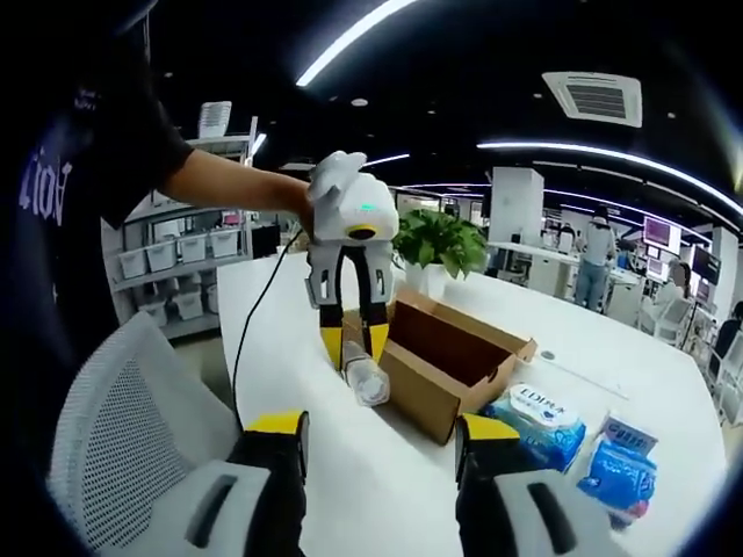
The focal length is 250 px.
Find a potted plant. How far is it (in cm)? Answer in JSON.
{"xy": [442, 246], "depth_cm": 72.6}
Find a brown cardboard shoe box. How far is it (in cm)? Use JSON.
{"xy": [447, 362], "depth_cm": 44.3}
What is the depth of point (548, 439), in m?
0.20
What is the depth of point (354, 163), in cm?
17.8
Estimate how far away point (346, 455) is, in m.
0.26
